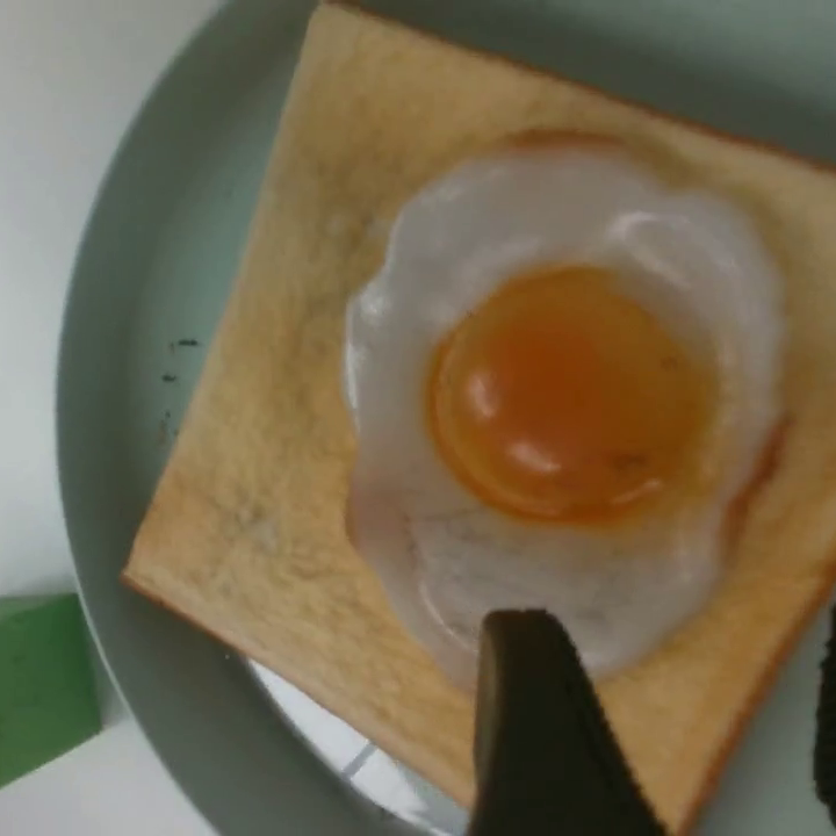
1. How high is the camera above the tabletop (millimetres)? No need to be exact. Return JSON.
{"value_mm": 182}
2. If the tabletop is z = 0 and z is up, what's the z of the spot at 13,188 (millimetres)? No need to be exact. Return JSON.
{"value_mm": 0}
